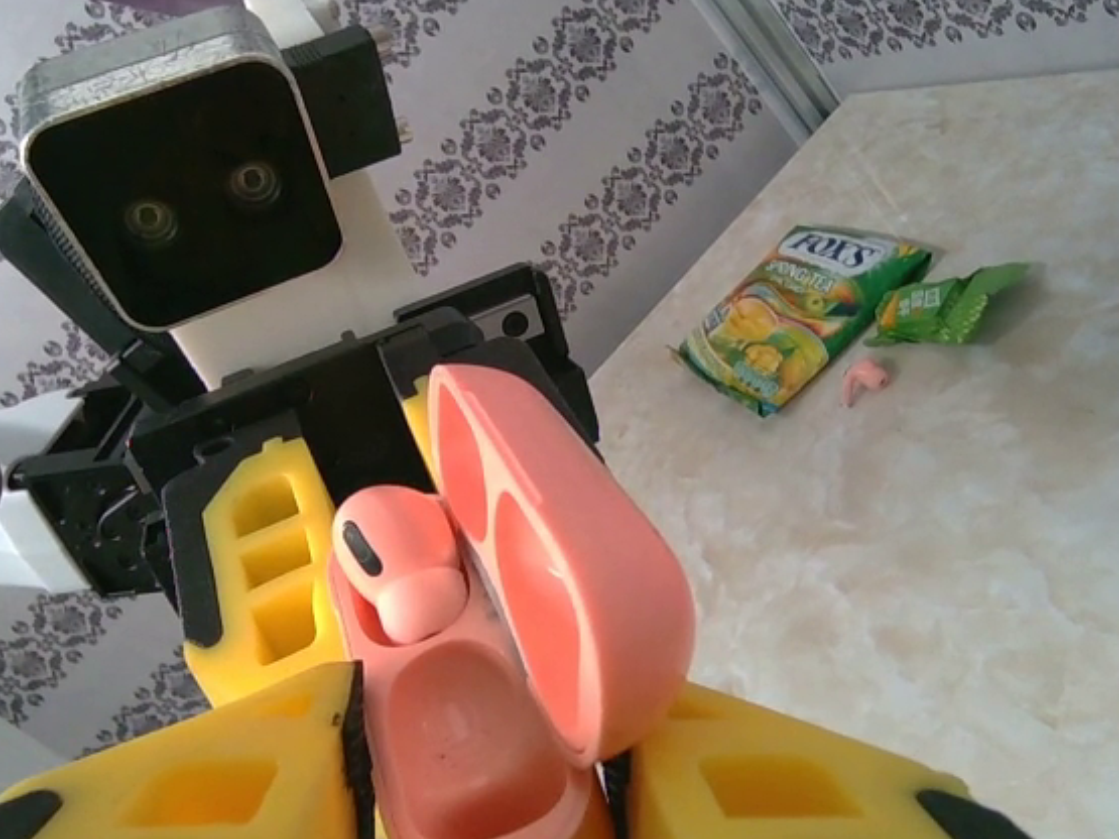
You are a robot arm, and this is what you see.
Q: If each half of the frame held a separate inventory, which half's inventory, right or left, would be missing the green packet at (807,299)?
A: left
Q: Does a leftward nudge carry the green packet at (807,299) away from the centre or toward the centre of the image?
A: toward the centre
